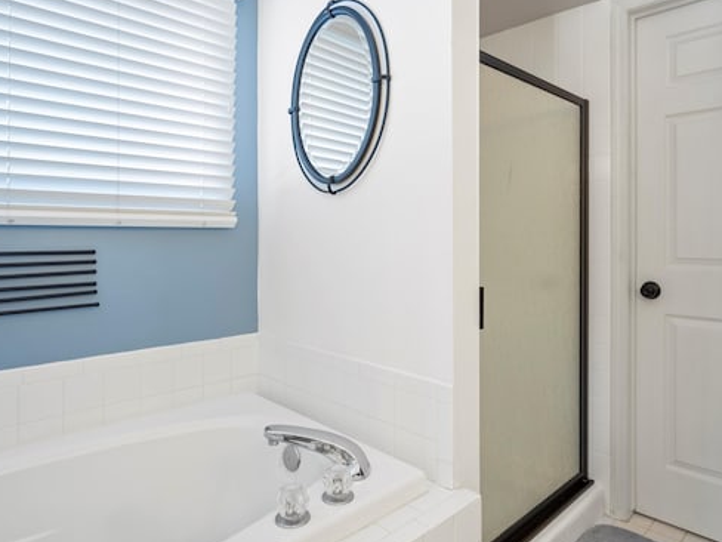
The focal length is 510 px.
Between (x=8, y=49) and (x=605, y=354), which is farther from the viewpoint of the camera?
(x=605, y=354)

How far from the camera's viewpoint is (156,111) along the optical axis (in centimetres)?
177

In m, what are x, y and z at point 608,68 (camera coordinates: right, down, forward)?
(1.02, -0.83, 2.01)

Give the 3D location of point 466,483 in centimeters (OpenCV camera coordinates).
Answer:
(29, 57, 139)

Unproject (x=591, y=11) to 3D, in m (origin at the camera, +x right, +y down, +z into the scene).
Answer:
(0.98, -1.10, 2.07)

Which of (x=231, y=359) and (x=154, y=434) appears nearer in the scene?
(x=154, y=434)

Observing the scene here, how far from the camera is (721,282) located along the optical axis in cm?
185

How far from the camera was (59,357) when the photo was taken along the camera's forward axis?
163 cm

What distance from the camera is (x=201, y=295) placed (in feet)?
6.30

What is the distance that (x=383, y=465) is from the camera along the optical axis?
1.39 meters

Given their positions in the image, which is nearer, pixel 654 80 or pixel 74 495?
pixel 74 495

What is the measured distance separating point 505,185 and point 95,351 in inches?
56.2

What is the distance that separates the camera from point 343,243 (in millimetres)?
1650

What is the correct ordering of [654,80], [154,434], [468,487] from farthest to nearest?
1. [654,80]
2. [154,434]
3. [468,487]

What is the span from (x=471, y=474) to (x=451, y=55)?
1.11 metres

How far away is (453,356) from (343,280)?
48cm

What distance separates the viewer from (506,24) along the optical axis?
2.36 metres

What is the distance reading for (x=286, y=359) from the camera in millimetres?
1923

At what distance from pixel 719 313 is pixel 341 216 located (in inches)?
57.2

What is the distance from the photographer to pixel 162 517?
1.56 meters

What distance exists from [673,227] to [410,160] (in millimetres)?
1223

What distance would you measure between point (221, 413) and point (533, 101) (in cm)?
153

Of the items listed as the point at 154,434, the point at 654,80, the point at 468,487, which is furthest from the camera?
the point at 654,80
